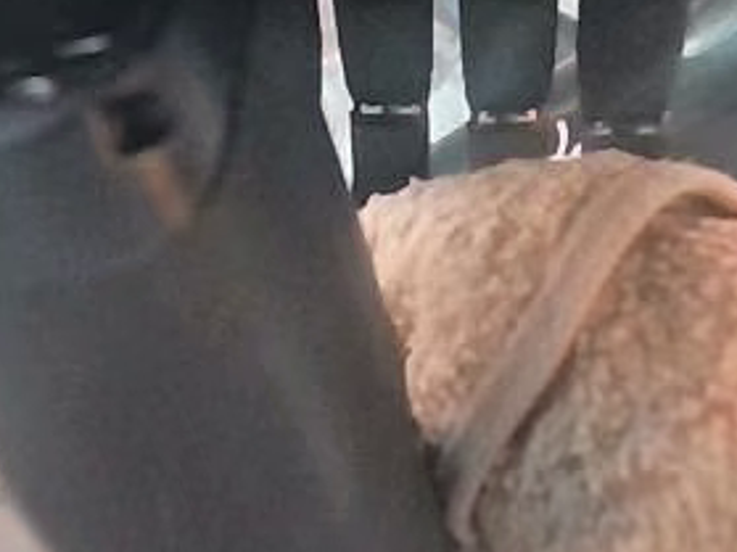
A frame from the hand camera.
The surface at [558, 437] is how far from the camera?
About 0.075 m
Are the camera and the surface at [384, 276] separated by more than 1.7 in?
Yes
